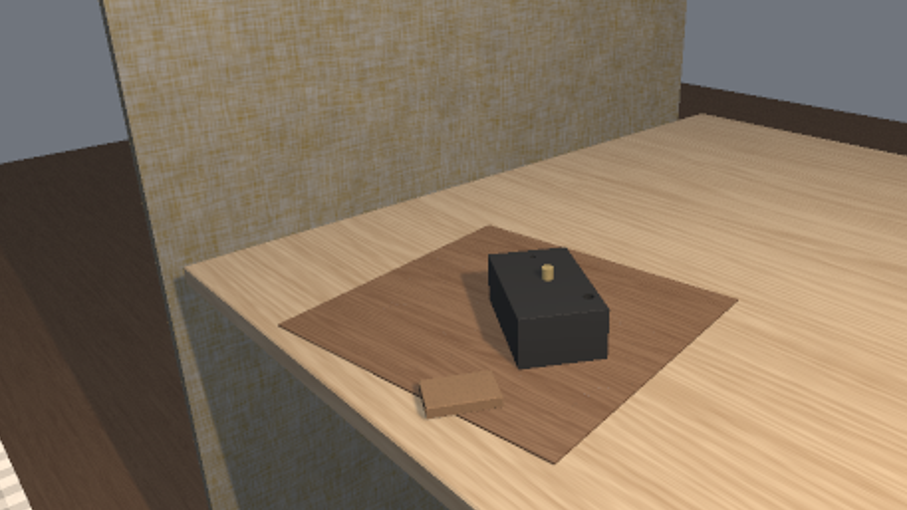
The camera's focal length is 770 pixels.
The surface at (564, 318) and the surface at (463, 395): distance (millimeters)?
~127 mm.
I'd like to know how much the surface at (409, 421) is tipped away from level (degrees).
~0°.
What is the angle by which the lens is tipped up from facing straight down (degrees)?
~66°.
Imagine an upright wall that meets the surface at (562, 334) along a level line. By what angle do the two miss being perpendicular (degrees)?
~90°.
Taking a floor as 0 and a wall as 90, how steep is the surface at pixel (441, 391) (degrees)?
~0°.
